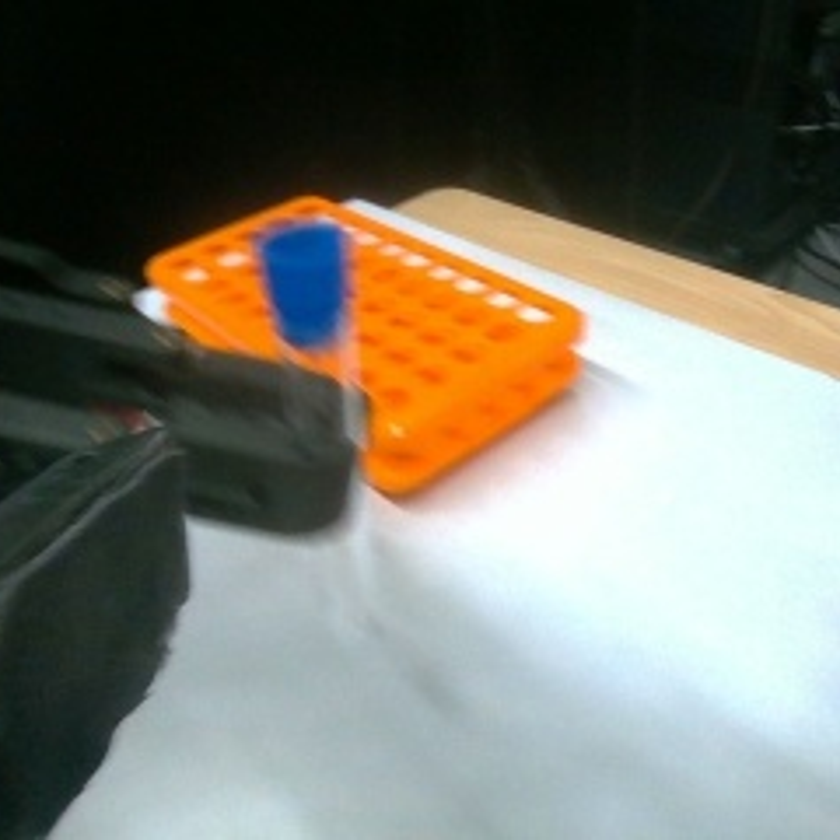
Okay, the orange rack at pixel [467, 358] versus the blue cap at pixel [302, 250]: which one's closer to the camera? the blue cap
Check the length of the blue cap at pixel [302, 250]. approx. 2.1 centimeters
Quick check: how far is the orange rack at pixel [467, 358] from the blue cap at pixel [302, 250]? approx. 22.0 centimeters
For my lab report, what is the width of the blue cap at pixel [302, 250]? approx. 1.3 centimeters
